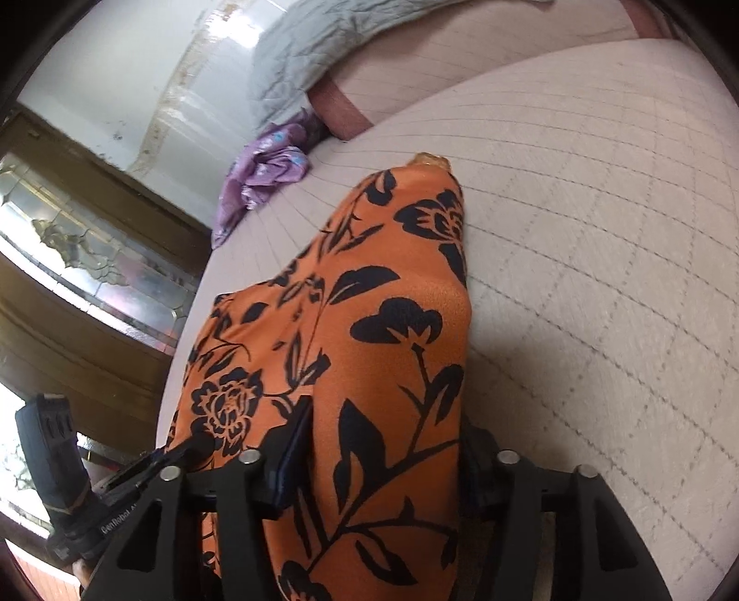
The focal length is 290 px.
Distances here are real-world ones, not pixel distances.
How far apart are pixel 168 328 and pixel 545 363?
114.0cm

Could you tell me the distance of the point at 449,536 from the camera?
0.08 metres

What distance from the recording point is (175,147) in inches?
29.90

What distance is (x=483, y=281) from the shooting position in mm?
163

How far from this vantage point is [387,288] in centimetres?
11.2

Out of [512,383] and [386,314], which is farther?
[512,383]

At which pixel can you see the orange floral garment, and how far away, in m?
(369,323), 0.104 m

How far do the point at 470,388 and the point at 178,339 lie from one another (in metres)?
1.09

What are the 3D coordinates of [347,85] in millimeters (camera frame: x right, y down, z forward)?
(-48, -451, 393)

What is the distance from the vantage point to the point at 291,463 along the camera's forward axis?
7.9 cm

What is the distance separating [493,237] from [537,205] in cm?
4.1

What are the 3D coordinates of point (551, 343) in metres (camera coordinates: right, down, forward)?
(0.088, 0.010, 0.119)

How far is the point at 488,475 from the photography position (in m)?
0.07

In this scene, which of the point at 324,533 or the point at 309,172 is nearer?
the point at 324,533

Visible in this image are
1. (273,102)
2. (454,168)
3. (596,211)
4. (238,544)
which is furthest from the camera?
(273,102)

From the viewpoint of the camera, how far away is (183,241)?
3.069 feet

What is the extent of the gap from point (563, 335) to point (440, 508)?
98 millimetres

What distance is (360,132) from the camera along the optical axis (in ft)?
1.58
